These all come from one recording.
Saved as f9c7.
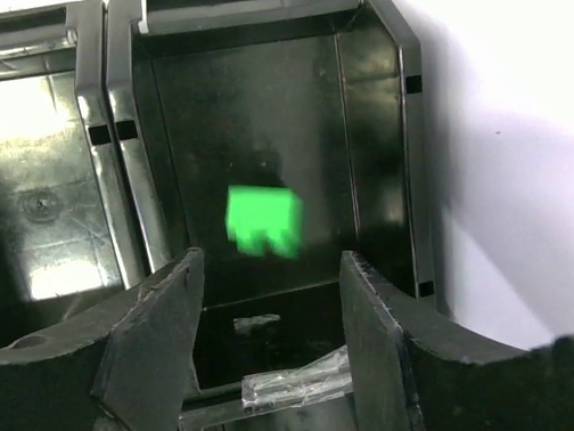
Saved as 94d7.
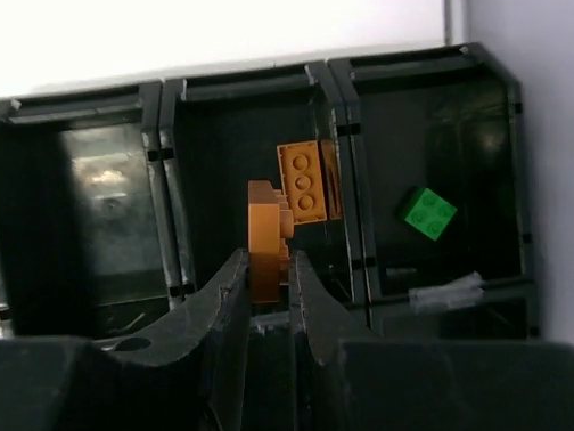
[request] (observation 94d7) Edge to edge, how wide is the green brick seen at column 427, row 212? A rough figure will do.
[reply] I'd estimate 4 cm.
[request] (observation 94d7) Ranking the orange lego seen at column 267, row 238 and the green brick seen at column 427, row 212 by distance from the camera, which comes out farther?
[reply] Looks like the green brick.
